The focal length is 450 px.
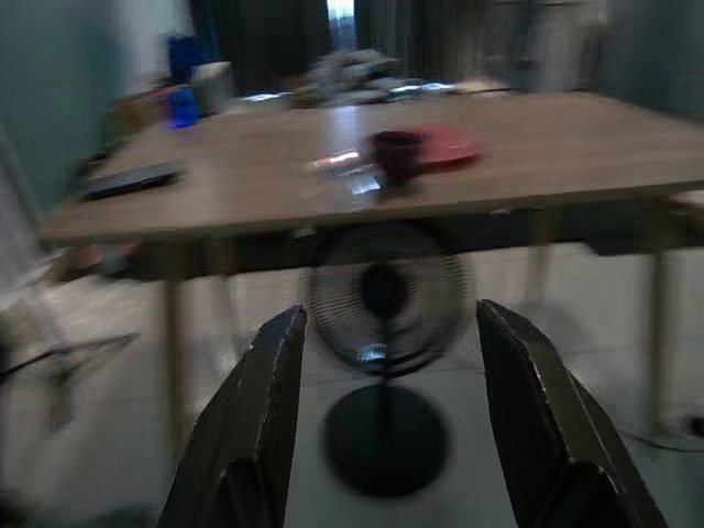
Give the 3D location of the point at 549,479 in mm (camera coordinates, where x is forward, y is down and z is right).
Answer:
(71, 34, 31)

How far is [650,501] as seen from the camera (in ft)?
0.216

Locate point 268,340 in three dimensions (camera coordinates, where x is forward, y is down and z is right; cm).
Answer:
(9.2, 1.6, -1.8)

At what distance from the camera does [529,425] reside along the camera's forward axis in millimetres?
78

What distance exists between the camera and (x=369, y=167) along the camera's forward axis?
756 mm

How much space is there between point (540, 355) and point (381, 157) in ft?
2.097

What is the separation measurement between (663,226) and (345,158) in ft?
2.021

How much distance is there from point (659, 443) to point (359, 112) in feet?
3.389

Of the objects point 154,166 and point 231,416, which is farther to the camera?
point 154,166

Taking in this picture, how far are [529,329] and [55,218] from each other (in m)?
0.798

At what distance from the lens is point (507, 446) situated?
87 millimetres

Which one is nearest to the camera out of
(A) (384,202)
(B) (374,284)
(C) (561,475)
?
(C) (561,475)

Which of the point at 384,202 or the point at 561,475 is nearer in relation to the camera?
the point at 561,475

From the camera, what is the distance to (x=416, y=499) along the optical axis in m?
0.909

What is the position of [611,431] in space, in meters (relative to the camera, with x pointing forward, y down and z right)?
(0.074, 0.028, 0.042)

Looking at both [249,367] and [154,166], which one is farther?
[154,166]

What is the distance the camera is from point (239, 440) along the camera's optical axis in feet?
0.224

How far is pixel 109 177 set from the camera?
794mm

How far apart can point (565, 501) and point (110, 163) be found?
1018mm

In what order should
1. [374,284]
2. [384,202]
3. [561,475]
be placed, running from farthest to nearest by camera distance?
[374,284] > [384,202] > [561,475]

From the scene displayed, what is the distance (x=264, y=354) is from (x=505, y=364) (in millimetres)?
47

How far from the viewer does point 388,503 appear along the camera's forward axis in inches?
35.64

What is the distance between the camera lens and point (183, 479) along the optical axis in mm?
66
